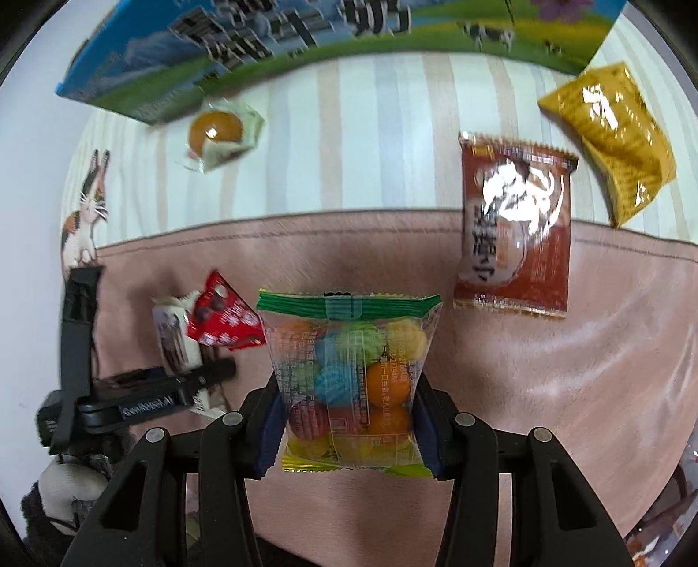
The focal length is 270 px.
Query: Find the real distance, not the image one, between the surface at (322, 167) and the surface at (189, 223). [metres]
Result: 0.127
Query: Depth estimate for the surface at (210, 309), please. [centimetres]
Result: 18.8
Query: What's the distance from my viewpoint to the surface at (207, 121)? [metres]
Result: 0.165
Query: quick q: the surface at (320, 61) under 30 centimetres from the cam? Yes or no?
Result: Yes
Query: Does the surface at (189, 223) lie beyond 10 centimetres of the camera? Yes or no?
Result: Yes
